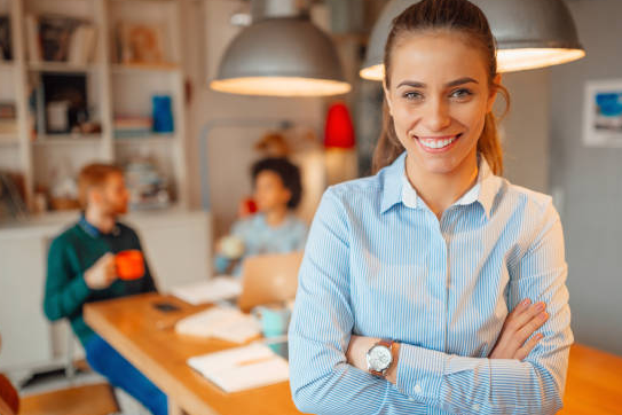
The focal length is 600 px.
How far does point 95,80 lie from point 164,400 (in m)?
2.85

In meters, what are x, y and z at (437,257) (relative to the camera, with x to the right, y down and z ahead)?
(0.23, 0.09, 1.09)

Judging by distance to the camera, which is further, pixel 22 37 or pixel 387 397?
pixel 22 37

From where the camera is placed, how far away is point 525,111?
3.28m

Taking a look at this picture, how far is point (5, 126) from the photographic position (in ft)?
12.7

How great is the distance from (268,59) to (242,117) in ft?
9.68

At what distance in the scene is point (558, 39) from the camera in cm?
138

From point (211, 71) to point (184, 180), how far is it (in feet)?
2.76

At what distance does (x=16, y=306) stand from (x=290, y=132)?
2453 millimetres

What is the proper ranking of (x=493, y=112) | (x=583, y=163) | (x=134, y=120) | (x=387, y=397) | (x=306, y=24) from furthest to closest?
(x=134, y=120) → (x=583, y=163) → (x=306, y=24) → (x=493, y=112) → (x=387, y=397)

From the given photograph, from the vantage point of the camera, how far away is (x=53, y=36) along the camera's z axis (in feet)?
13.1

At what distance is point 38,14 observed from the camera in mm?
4058

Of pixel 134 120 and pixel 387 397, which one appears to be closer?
pixel 387 397

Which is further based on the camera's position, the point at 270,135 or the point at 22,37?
the point at 270,135

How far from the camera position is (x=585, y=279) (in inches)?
134

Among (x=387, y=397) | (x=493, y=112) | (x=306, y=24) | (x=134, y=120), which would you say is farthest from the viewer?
(x=134, y=120)

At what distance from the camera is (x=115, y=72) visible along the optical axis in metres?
4.39

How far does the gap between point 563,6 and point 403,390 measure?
0.98m

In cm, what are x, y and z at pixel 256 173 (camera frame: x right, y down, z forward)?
(-31, -19, 344)

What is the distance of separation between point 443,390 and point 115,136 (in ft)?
11.9

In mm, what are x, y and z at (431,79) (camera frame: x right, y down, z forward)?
(206, -218, 1029)

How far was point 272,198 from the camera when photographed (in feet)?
10.8

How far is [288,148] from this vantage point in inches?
196
